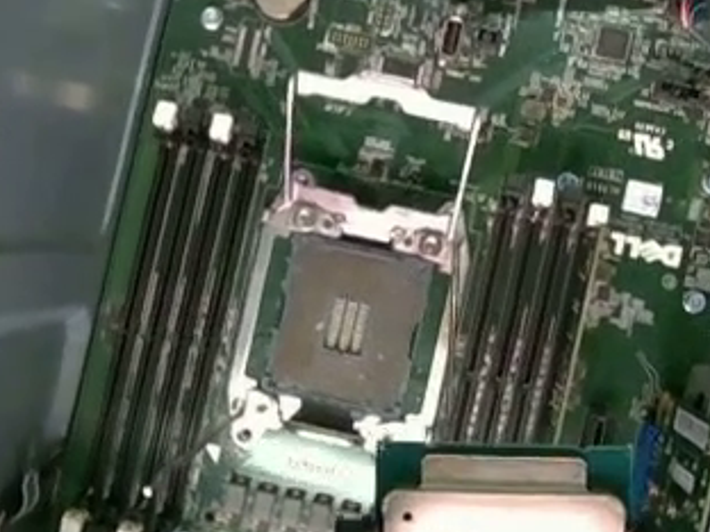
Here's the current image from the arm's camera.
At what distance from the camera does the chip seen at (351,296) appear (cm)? 32.4 cm
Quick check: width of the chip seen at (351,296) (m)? 0.048 m
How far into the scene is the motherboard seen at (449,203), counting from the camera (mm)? 327 mm
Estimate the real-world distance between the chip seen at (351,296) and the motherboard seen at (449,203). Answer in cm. 4.9 cm
